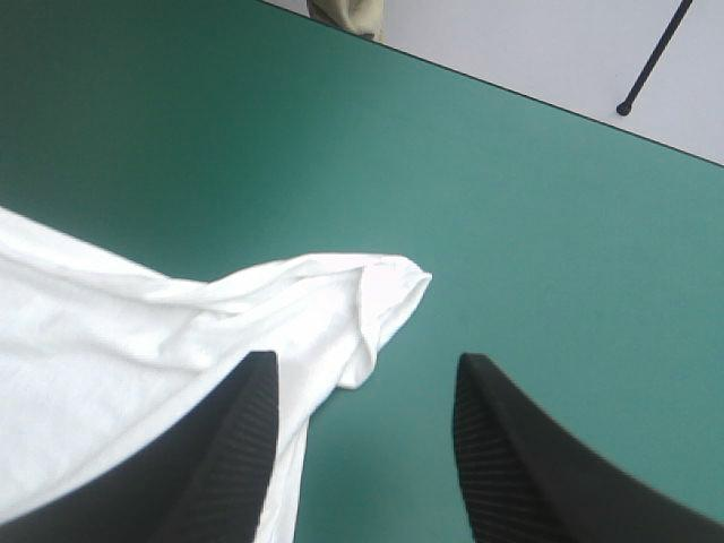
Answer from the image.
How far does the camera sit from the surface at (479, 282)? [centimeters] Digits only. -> 36.6
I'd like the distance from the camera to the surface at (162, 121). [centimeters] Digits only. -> 39.0
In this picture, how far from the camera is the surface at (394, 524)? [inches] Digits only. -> 12.4
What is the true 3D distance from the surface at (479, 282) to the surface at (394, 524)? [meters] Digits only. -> 0.153
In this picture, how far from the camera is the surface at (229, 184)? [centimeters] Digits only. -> 37.7
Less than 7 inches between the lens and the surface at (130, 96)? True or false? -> False
